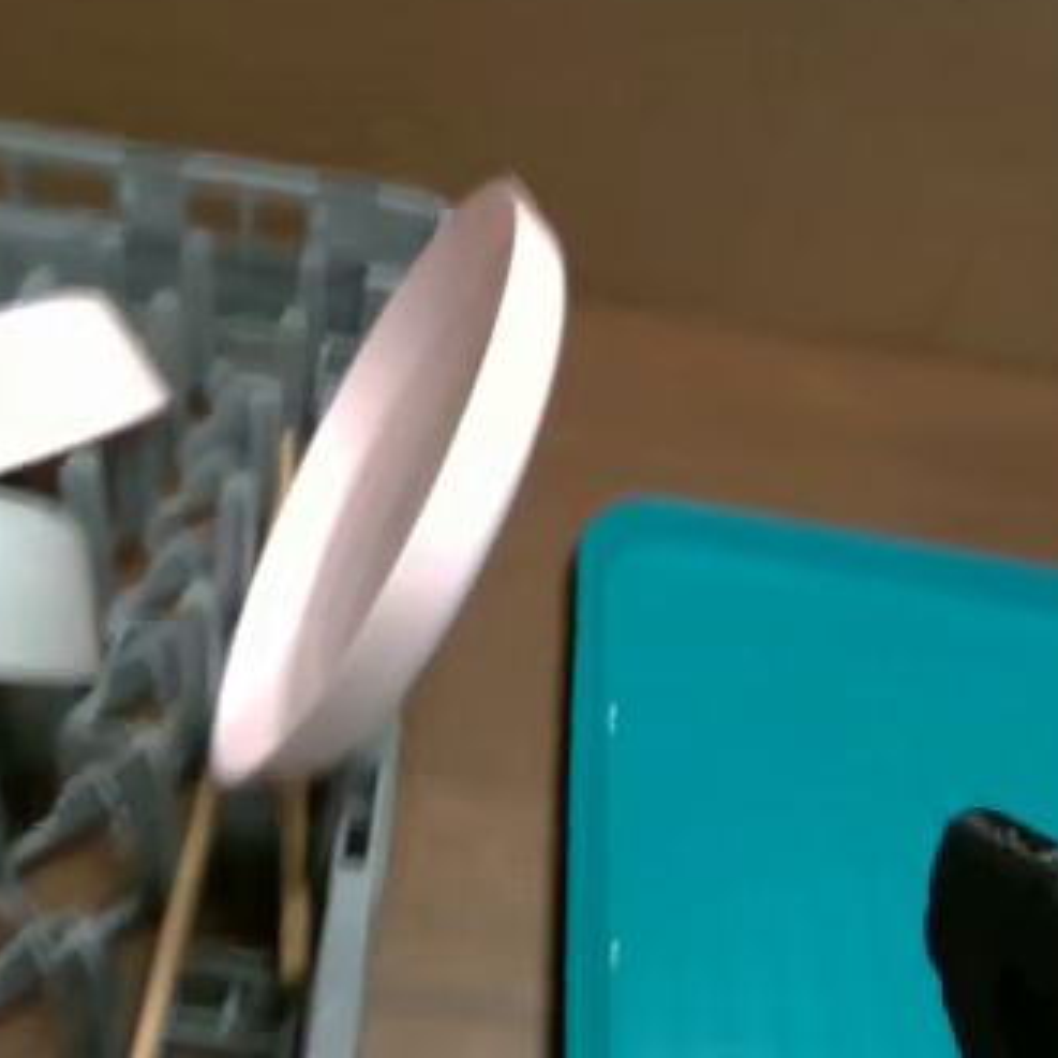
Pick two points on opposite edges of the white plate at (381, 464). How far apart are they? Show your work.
Actual span ≈ 14.8 cm
Opposite edges: (267, 772), (533, 215)
Apparent span = √((533 − 267)² + (772 − 215)²) = 617 px
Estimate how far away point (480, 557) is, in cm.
22.3
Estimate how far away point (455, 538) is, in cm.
21.8
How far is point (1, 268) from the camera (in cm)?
51.6
